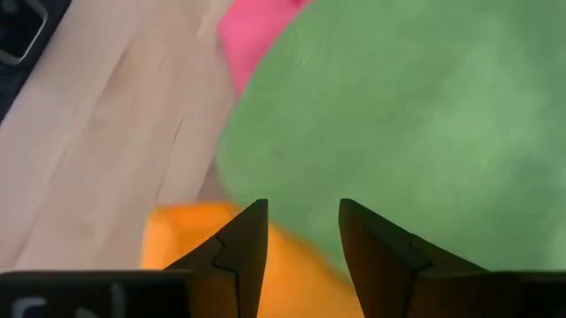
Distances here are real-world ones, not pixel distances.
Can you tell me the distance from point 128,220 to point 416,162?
0.180 metres

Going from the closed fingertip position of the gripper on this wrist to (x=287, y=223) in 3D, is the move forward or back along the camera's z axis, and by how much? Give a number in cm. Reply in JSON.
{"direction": "forward", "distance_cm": 5.5}

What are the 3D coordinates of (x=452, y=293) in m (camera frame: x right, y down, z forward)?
(0.029, 0.023, 0.048)

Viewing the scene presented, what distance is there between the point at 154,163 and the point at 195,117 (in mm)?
40

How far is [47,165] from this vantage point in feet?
0.620

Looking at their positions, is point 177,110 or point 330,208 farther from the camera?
point 177,110

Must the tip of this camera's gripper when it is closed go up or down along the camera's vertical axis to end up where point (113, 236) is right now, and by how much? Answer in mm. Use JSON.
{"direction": "down", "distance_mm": 29}

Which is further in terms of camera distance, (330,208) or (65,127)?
(65,127)

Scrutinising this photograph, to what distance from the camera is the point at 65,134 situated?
0.635ft

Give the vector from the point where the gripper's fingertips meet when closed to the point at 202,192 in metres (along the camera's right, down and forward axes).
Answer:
(-0.061, 0.001, 0.074)

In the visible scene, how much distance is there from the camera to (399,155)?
0.552ft

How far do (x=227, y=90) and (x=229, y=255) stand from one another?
0.506 feet

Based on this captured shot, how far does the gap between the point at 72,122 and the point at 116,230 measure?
83 mm

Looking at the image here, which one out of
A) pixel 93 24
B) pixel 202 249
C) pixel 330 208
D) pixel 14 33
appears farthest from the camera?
pixel 93 24

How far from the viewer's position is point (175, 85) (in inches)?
7.88

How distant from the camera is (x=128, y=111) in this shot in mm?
196

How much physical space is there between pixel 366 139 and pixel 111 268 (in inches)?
6.86

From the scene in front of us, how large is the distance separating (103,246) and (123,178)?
0.043 m

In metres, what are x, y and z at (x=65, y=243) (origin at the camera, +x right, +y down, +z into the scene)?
(-0.134, 0.051, 0.178)

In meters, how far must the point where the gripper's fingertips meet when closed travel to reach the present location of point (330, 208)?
0.059

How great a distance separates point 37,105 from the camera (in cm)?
19.9

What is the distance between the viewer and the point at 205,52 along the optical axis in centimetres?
20.5

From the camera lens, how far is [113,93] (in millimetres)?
200

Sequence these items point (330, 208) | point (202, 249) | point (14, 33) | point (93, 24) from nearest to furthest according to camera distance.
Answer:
point (202, 249) → point (330, 208) → point (14, 33) → point (93, 24)

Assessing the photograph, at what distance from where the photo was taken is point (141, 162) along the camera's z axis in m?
0.188

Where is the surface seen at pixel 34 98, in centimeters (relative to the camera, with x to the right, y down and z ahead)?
(-17.3, -4.4, 20.0)

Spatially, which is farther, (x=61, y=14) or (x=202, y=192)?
(x=61, y=14)
